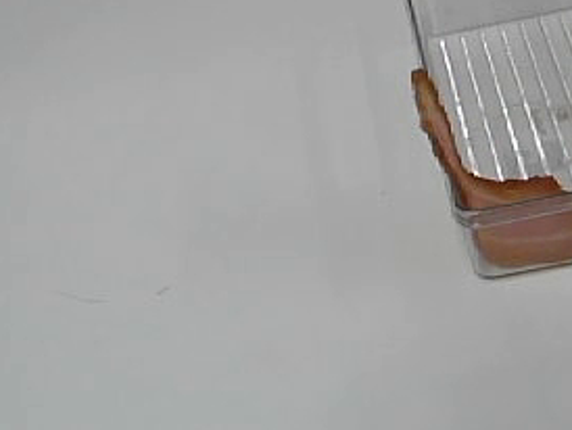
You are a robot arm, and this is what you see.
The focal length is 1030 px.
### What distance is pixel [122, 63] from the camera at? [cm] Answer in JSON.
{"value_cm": 60.1}

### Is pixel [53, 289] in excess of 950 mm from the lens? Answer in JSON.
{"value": false}

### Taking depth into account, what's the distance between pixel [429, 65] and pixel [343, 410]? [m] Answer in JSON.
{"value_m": 0.201}

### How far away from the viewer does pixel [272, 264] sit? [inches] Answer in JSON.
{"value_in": 18.8}

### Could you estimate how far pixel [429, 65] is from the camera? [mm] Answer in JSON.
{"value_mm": 531}

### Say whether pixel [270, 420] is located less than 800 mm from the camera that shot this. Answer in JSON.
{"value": true}

